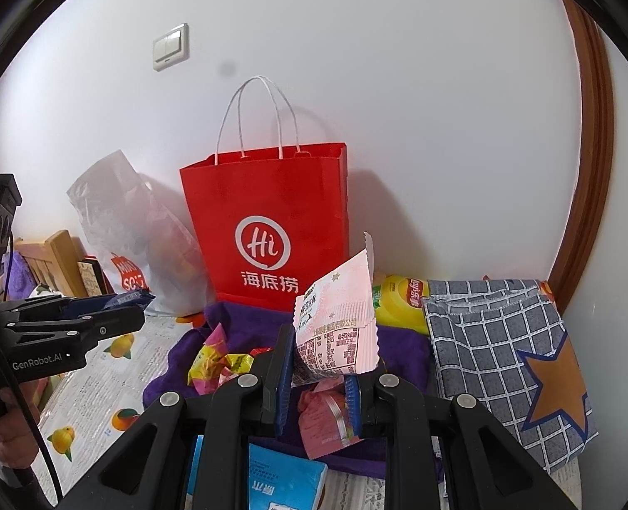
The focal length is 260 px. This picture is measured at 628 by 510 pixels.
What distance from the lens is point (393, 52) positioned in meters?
0.281

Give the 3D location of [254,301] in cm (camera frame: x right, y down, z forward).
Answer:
(-9.9, 7.6, 41.1)

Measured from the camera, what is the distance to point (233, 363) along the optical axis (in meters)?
0.291

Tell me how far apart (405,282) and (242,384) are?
0.388m

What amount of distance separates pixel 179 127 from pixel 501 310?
0.653 m

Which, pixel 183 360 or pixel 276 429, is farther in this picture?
pixel 183 360

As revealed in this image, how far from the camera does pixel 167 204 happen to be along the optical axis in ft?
1.604

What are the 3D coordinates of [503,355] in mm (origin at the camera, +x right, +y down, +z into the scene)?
(278, 143, 280)

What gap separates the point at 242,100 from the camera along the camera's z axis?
36.2 centimetres

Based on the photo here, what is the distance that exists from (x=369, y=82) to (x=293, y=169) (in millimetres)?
198

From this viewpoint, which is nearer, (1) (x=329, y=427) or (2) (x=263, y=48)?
(1) (x=329, y=427)

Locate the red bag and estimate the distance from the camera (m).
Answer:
(271, 216), 0.321 m

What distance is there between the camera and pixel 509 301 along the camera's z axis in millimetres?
326

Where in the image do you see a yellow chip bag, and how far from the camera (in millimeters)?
(400, 303), 384 millimeters

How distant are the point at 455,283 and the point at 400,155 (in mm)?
226

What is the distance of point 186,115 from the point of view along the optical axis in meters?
0.386

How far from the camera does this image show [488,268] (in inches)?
16.35

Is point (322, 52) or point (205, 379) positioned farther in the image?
point (322, 52)

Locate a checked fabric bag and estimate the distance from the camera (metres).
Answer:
(500, 337), 0.302 metres

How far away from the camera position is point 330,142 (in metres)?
0.375
